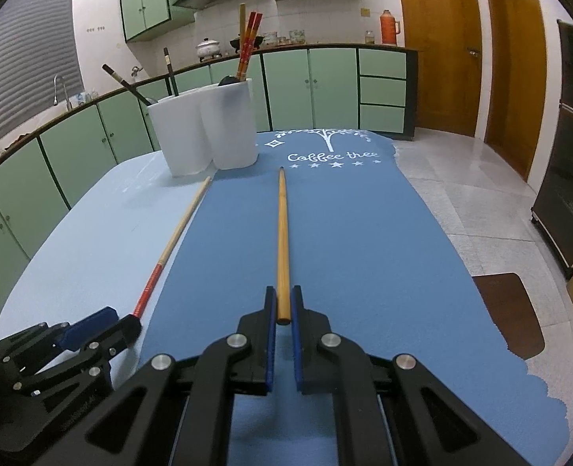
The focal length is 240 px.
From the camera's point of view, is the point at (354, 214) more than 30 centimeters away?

nope

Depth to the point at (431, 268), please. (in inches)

6.5

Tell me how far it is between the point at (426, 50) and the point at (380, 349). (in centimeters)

260.4

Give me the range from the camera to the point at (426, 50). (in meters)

1.506

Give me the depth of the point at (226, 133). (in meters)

0.297

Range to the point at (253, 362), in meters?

0.069

